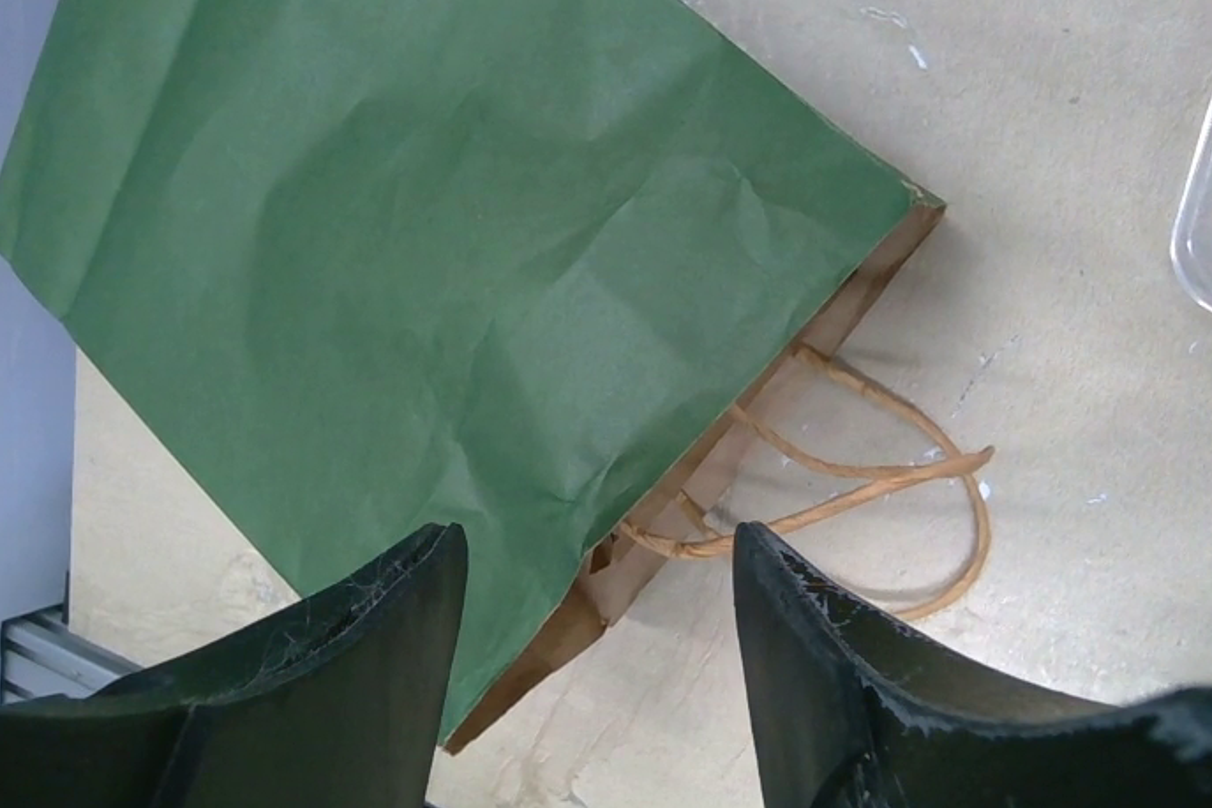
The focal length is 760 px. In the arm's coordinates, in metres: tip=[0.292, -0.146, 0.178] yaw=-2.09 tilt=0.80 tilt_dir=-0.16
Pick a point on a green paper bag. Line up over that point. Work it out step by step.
Green paper bag: pixel (429, 228)
Spot straight below the gripper: (647, 503)
Offset right in the picture ≈ -0.067 m
Offset up in the picture ≈ 0.067 m
Picture right, in the arm's axes = (cos(yaw), sin(yaw)) = (cos(-2.09), sin(-2.09)) = (-0.496, -0.868)
Picture up, in the arm's axes = (-sin(yaw), cos(yaw)) = (0.868, -0.496)
Move = offset right · picture right + offset up · picture up = -0.067 · (-0.496, -0.868) + 0.067 · (0.868, -0.496) = (0.091, 0.025) m
Goal = tip + move = (0.292, -0.146) + (0.091, 0.025) = (0.383, -0.121) m
Length of the move = √(0.091² + 0.025²) = 0.094 m
Lined up before the move (within 0.02 m)? 0.094 ≥ 0.02, so no
